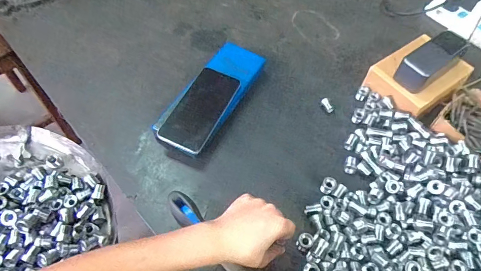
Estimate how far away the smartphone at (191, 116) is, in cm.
57.0
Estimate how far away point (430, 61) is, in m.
0.580
